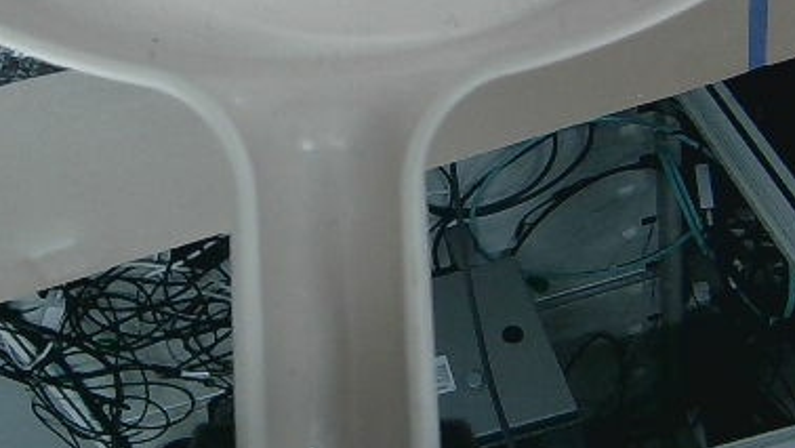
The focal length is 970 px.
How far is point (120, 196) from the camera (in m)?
0.555
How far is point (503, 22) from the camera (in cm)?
19.2
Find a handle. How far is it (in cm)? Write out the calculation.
Location: (333, 339)
Edges: (236, 369), (432, 361)
Apparent size = sqrt((432 - 236)**2 + (369 - 361)**2) = 196 px
Real size ~ 2.9 cm
Distance from the camera = focal length * real size / apparent size = 970 * 2.9 / 196 = 14.4 cm
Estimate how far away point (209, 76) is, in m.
0.157
